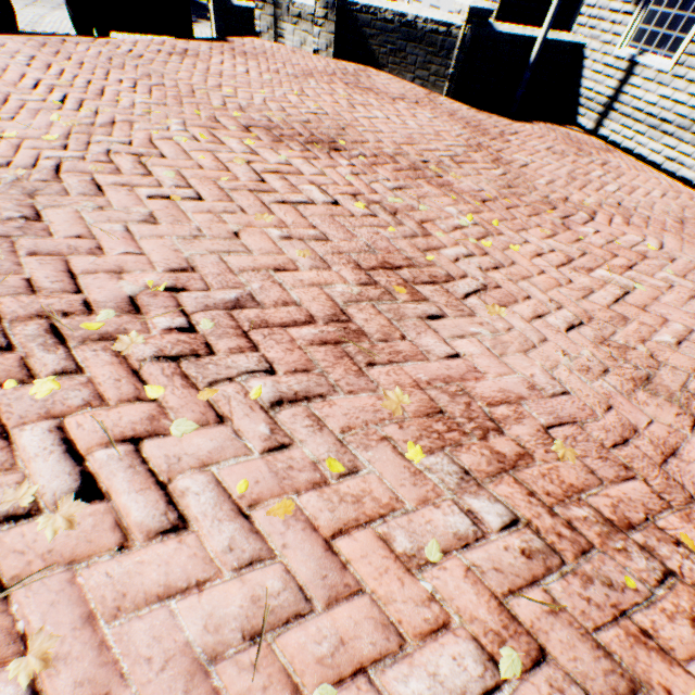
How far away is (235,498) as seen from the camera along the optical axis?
1305 mm

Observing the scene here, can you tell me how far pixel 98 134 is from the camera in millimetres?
2930

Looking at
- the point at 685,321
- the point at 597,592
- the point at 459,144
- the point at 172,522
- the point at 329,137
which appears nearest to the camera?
the point at 172,522

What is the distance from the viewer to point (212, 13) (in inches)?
417

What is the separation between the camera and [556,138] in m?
5.43

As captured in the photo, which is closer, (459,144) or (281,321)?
(281,321)

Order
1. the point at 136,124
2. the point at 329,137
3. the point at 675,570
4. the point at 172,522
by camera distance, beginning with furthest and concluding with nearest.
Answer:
the point at 329,137 > the point at 136,124 > the point at 675,570 > the point at 172,522

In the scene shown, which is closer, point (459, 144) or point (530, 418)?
point (530, 418)

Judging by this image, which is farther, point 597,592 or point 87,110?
point 87,110

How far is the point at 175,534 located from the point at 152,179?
250 centimetres

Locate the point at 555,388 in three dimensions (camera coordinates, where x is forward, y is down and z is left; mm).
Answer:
(1962, 230, -1174)

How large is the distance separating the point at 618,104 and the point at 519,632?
7.48 meters

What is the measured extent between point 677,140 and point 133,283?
7037 mm

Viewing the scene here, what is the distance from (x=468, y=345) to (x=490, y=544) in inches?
41.6

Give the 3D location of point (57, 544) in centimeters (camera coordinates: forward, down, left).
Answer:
(112, 64, 94)

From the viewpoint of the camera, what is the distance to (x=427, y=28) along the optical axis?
5.36m

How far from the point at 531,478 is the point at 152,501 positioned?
1575 mm

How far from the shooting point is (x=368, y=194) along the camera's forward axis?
119 inches

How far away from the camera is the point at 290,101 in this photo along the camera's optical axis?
165 inches

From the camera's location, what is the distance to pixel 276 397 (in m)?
1.61

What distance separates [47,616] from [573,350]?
2.72m

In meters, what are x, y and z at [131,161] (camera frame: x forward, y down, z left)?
(2.70, -1.45, 1.67)

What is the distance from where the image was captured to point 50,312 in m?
1.70
